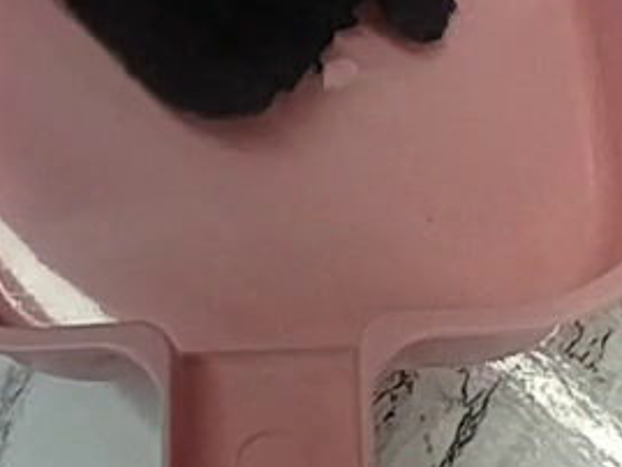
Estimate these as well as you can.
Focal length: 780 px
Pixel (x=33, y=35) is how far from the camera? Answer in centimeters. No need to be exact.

15

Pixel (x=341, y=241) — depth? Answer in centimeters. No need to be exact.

14

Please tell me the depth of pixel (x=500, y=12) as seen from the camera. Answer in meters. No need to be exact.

0.15

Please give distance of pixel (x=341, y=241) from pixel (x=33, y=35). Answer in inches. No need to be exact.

3

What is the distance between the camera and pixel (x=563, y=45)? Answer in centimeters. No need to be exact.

15

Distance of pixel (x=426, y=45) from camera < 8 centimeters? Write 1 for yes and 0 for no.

0

